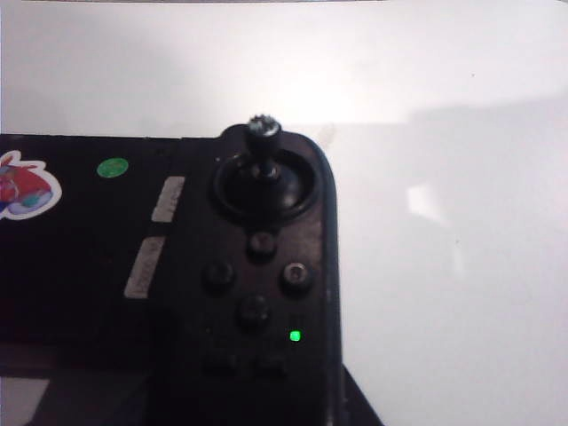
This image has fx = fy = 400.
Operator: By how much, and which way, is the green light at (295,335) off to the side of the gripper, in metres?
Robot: Right: 0.010 metres
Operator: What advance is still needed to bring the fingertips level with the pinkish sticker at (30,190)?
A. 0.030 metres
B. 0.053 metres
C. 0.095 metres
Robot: B
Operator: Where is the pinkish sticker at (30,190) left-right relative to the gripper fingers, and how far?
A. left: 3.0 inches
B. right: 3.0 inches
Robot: A
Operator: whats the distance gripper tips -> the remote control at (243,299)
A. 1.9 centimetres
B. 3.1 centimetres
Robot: A
